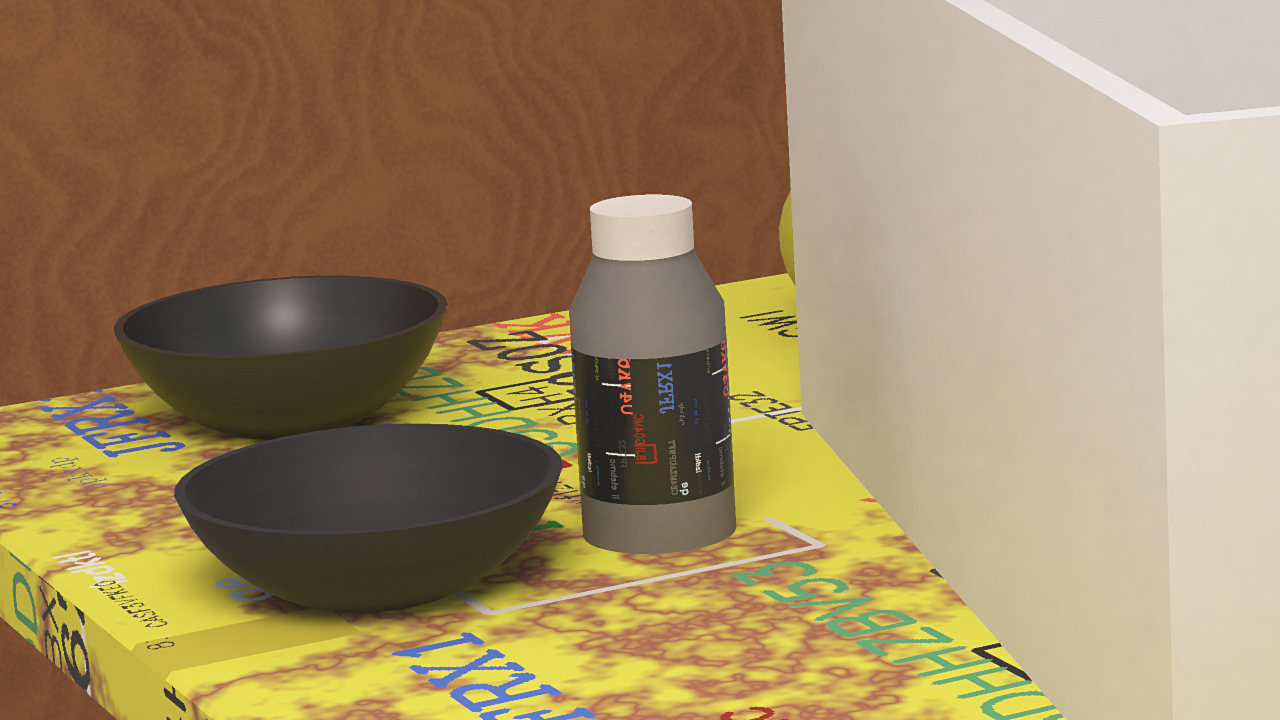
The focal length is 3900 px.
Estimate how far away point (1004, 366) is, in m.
1.02
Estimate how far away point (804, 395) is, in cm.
127.8
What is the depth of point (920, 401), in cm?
111.4
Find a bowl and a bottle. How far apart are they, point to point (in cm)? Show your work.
Bowl: at (371, 497), depth ≈ 116.9 cm
Bottle: at (651, 384), depth ≈ 113.2 cm
Difference in the image plane ≈ 9.1 cm
Depth difference = 116.9 − 113.2 = 3.7 cm
Straight-line distance = √(difference in the image plane² + depth difference²) = √(9.1² + 3.7²) = 9.8 cm
